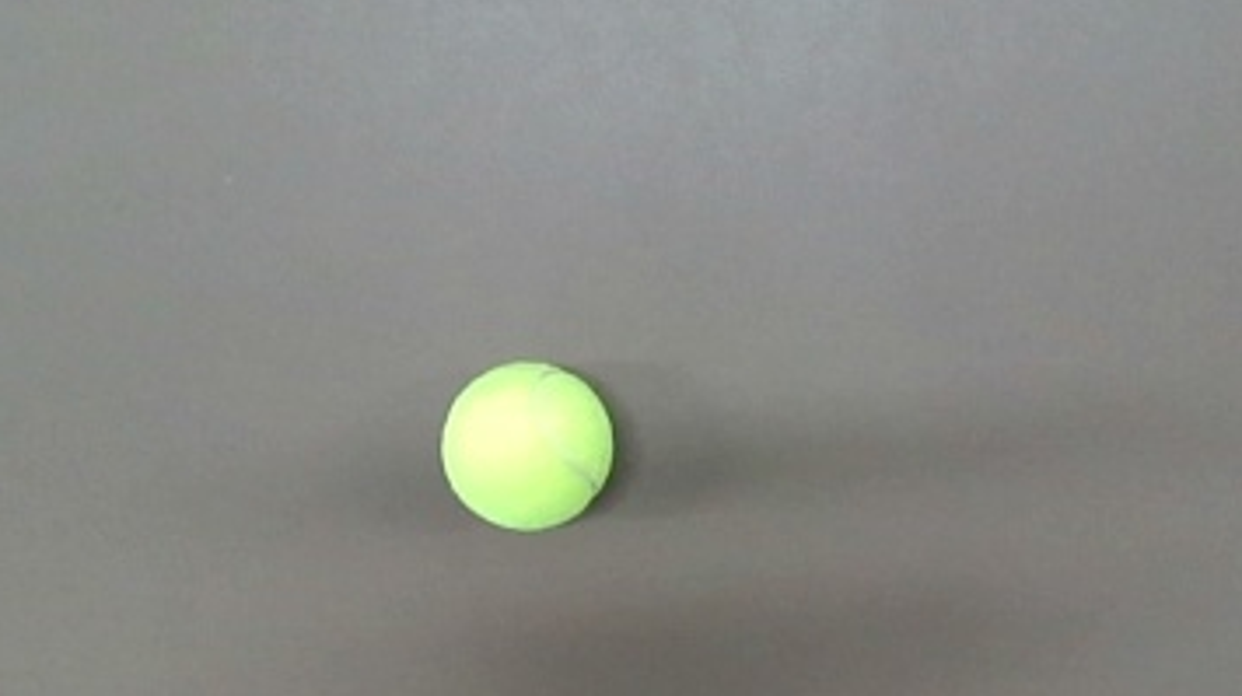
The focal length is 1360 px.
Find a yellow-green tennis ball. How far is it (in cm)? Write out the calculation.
Pixel: (530, 424)
Edges: (442, 445), (610, 445)
Size in pixels = 610 − 442 = 168 px
Real size ≈ 6.3 cm
Depth = focal length × real size ÷ size in pixels = 1360 × 6.3 ÷ 168 = 51.0 cm
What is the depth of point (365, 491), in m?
0.559
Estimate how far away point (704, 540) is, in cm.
55.8
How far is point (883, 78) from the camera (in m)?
0.518
